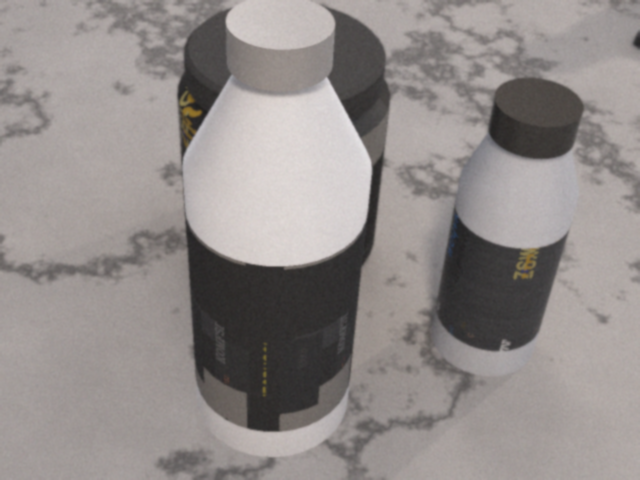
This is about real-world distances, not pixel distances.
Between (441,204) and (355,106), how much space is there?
121 mm

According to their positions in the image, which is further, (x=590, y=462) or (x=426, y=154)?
(x=426, y=154)

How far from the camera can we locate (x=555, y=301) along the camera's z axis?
1.355 feet

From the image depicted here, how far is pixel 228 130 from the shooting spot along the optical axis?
0.882ft

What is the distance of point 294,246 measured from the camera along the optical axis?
27.7cm

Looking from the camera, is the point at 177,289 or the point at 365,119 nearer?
the point at 365,119

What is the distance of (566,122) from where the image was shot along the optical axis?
1.012ft

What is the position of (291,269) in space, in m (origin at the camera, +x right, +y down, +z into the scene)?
(-0.009, 0.009, 0.283)

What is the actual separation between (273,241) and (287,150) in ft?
0.091

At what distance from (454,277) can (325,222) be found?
9.9 cm

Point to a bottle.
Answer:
[275,235]

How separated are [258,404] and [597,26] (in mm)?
390

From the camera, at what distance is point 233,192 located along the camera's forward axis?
271 mm

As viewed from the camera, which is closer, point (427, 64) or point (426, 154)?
point (426, 154)

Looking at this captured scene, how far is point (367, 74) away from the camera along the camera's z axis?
356 mm

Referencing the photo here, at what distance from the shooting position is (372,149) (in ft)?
1.218

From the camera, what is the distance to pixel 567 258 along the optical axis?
1.425ft

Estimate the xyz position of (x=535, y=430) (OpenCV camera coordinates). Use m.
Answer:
(0.082, 0.073, 0.360)
